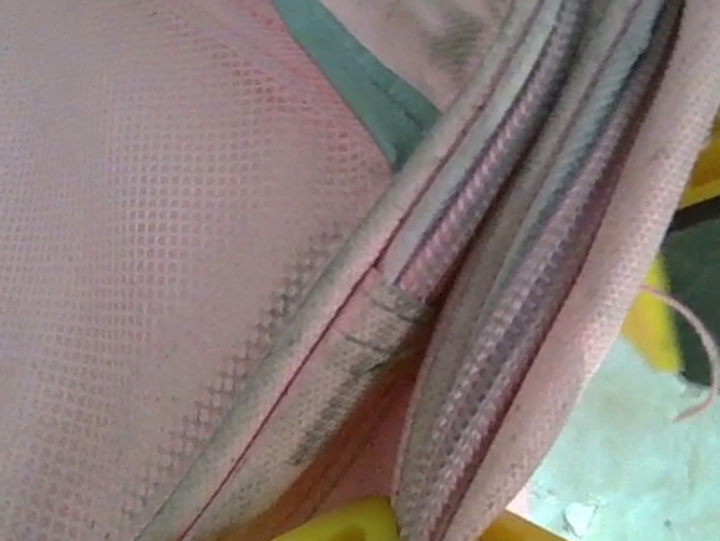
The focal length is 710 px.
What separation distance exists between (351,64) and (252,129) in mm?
19

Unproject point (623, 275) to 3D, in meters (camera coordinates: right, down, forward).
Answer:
(0.026, 0.001, 0.069)

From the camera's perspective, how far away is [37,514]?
104 mm

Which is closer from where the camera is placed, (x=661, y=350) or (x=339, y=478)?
(x=339, y=478)

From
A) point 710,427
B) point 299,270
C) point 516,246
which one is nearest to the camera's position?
point 516,246

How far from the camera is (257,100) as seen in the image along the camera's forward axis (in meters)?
0.11

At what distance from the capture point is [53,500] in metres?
0.10

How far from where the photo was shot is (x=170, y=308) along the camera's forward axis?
0.345 ft

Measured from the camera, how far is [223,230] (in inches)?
4.17

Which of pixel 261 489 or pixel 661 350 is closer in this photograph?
pixel 261 489

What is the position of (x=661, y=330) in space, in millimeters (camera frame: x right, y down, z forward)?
(53, 10, 121)

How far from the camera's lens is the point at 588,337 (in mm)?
69

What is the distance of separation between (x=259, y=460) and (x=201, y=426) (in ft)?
0.04

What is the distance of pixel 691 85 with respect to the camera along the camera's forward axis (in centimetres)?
7.0

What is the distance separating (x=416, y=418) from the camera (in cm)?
7.7

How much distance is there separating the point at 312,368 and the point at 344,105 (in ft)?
0.13

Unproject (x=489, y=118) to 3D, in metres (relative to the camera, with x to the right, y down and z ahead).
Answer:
(0.014, -0.016, 0.077)

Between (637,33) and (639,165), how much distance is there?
14 mm

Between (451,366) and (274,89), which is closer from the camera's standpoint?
(451,366)

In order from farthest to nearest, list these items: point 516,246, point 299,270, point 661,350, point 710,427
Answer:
point 710,427
point 661,350
point 299,270
point 516,246

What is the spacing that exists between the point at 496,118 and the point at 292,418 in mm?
41

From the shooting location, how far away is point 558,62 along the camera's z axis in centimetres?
7.6
